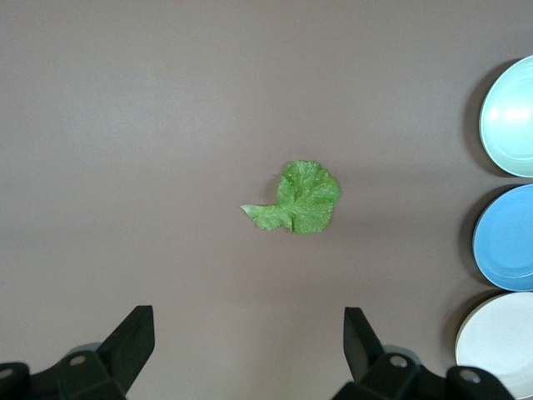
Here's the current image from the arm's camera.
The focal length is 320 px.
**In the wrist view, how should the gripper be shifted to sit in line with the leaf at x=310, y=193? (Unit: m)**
0.080 right / 0.045 up

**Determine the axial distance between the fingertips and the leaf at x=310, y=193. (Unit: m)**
0.397

